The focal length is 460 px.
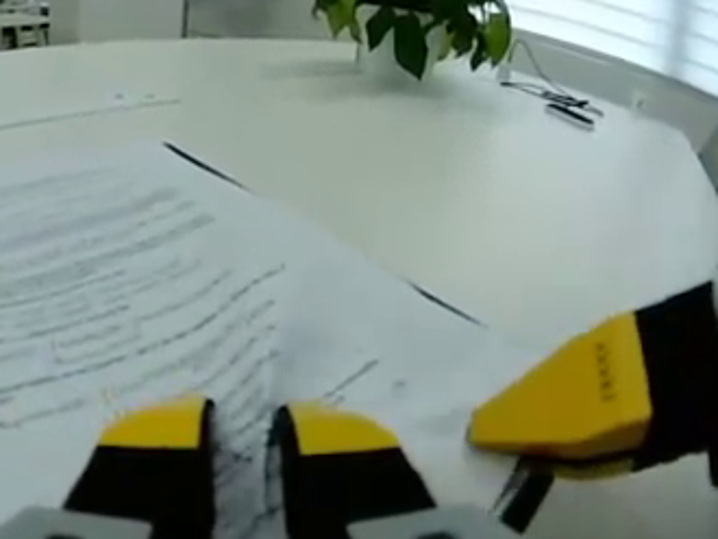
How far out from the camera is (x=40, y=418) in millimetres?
99

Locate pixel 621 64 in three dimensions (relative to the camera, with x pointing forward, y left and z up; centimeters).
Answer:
(176.8, -131.7, 86.9)

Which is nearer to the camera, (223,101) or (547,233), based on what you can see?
(547,233)

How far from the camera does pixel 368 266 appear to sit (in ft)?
0.660

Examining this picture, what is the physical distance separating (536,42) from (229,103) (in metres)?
2.065

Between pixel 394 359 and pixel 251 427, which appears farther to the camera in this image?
pixel 394 359

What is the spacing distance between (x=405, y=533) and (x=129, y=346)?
0.106 m

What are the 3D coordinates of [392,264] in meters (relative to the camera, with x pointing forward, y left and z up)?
(0.229, -0.017, 0.002)

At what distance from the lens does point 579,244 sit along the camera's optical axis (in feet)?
0.964

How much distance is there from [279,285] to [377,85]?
1.925 feet

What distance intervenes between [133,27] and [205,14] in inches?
35.62

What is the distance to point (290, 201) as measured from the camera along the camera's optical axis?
26.8 cm

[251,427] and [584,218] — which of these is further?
[584,218]

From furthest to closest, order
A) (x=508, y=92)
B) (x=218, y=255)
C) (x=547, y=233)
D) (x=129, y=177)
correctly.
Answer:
(x=508, y=92), (x=547, y=233), (x=129, y=177), (x=218, y=255)

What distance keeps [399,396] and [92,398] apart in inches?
3.58

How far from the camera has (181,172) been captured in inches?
9.82

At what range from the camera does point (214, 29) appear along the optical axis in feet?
9.871

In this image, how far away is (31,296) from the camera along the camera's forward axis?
0.135 m

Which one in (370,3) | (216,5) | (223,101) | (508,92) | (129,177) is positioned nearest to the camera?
(129,177)

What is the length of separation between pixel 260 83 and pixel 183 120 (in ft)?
0.725

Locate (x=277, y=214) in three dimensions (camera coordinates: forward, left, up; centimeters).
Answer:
(22.7, 4.1, 2.8)

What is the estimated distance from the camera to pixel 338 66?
82.5 centimetres

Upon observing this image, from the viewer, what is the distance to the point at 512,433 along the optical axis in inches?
3.96
